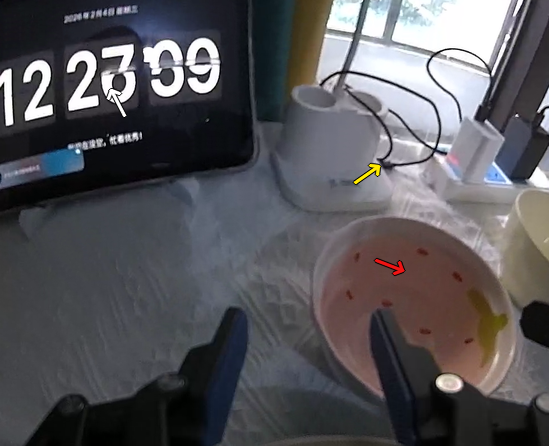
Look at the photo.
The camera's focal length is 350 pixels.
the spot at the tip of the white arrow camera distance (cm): 23
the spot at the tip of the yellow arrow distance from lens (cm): 32
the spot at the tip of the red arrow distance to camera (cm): 21
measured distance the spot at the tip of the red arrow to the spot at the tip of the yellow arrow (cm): 14
